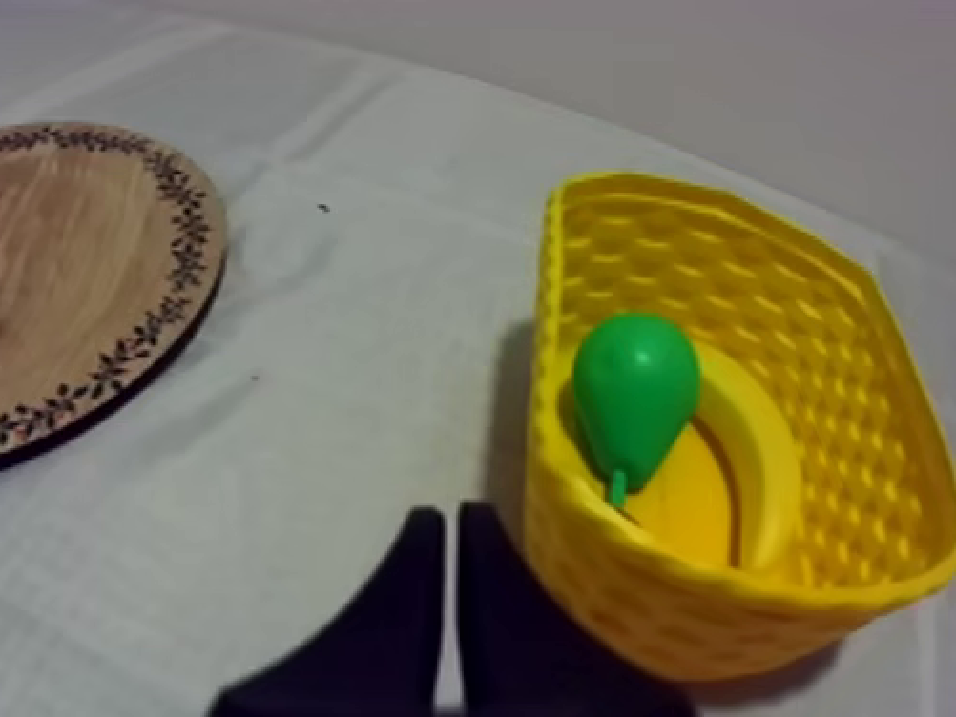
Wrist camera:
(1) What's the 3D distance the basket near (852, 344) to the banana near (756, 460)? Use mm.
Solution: 79 millimeters
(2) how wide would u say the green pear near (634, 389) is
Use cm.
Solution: 5.6 centimeters
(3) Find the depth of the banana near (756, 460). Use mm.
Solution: 342 millimeters
